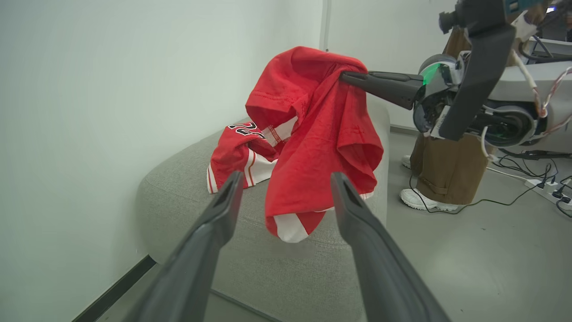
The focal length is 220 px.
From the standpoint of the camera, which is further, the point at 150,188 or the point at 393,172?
the point at 393,172

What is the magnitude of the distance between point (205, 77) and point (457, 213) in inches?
45.47

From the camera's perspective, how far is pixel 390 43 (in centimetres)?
120.7

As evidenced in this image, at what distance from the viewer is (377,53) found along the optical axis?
1.249 meters

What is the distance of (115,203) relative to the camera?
0.494 metres

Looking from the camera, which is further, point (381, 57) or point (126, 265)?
point (381, 57)

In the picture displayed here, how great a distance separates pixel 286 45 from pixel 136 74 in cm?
78.1

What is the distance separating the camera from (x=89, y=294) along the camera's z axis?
0.476m

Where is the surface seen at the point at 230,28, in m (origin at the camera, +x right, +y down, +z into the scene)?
(-0.177, -0.458, 0.688)

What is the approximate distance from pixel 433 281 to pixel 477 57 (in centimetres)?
71.9

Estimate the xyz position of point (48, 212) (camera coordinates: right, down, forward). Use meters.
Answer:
(-0.435, 0.076, 0.375)

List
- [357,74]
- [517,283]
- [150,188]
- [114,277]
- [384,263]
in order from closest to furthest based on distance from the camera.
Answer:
[384,263], [357,74], [150,188], [114,277], [517,283]

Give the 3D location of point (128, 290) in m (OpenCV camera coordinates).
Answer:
(-0.417, 0.320, 0.559)

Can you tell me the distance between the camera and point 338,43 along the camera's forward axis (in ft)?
4.217

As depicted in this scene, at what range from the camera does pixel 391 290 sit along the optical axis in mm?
74

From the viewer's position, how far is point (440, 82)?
0.217 m

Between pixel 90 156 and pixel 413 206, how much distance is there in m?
1.129

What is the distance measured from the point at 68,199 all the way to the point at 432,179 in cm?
113.1

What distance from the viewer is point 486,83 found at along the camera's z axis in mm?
172

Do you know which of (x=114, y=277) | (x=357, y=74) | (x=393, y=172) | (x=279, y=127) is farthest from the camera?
(x=393, y=172)

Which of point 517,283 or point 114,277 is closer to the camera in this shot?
point 114,277

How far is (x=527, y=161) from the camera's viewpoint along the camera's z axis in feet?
4.680

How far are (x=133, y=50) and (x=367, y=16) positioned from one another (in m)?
1.220
